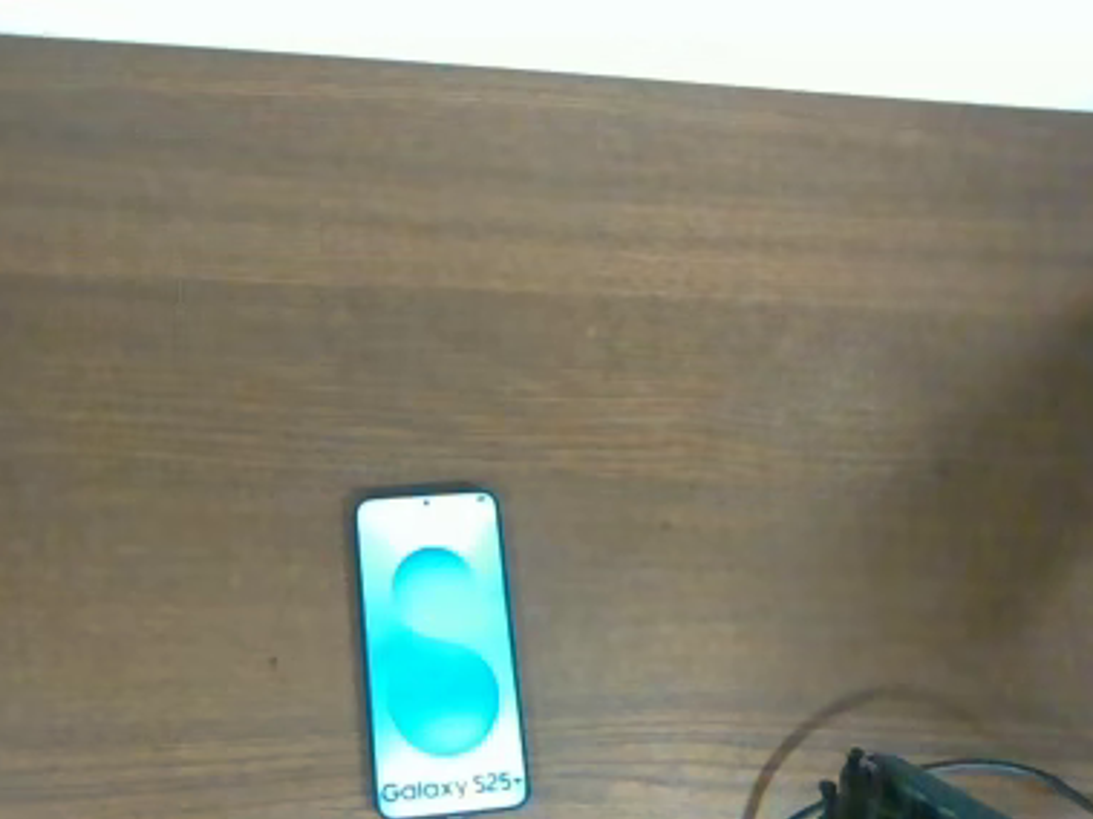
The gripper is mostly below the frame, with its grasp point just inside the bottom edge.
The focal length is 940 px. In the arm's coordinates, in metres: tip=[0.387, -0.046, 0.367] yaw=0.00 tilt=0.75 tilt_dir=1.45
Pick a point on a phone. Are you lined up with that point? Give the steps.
Phone: at (448, 739)
Going straight down, the gripper lands at: (321, 751)
Error right in the picture: about 0.062 m
Error up in the picture: about 0.007 m
Picture right, in the arm's axes = (cos(yaw), sin(yaw)) = (cos(0.00), sin(0.00)) = (1.000, 0.000)
Picture up, in the arm's axes = (-sin(yaw), cos(yaw)) = (0.000, 1.000)
Move = error right * picture right + error up * picture up = 0.062 * (1.000, 0.000) + 0.007 * (0.000, 1.000) = (0.062, 0.007) m
Target = tip + move = (0.387, -0.046) + (0.062, 0.007) = (0.449, -0.039) m
Length of the move = sqrt(0.062^2 + 0.007^2) = 0.062 m
Lined up (within 0.02 m)? 0.062 >= 0.02, so no
